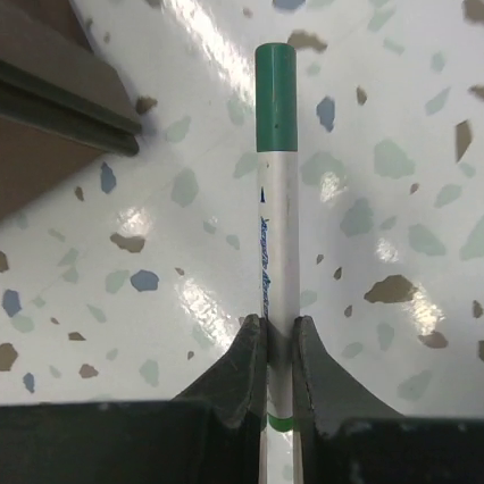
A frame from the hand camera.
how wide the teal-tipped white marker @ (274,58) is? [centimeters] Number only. 1.1
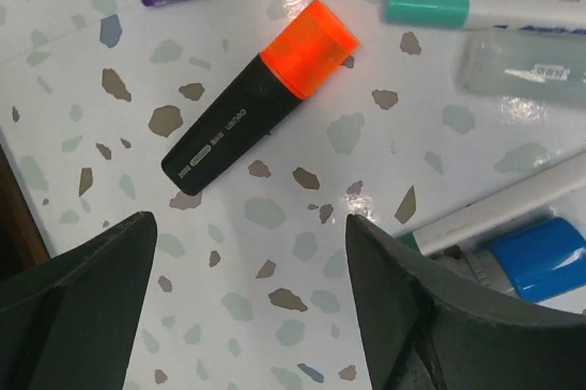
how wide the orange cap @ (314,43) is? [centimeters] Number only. 3.3
